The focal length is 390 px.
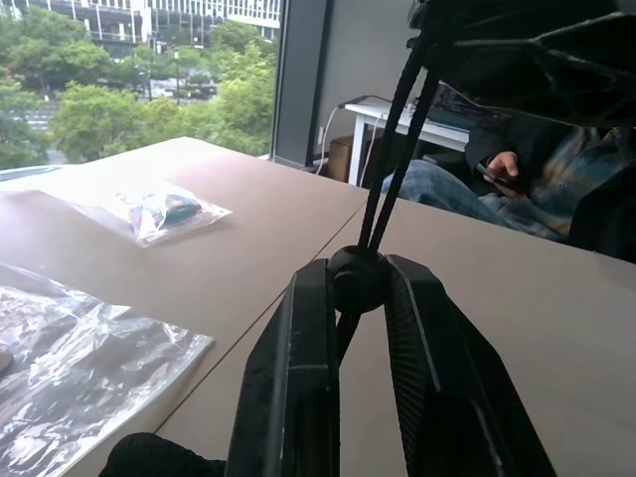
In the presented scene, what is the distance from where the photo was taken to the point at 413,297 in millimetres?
75

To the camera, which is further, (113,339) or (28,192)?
(28,192)

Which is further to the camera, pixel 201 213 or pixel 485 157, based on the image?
pixel 485 157

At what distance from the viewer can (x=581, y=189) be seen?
81.6cm

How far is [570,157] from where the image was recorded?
0.85m

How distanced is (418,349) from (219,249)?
0.35 m

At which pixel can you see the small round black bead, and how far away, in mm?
(357, 276), 94 mm

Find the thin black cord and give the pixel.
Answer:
[397,149]

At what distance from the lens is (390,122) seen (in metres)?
0.10

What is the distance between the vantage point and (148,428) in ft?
0.73

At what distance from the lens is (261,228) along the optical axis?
0.45 meters

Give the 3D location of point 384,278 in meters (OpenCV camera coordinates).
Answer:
(0.015, 0.010, 0.094)

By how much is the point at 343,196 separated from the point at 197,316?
316mm

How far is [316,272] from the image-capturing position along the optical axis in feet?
0.29

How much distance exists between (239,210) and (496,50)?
0.42 meters

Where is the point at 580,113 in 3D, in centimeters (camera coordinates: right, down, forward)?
(5.6, -2.7, 8.3)

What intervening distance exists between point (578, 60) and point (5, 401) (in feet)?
0.96

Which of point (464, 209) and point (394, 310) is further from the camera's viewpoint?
point (464, 209)

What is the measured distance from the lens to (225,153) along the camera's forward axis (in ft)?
2.18
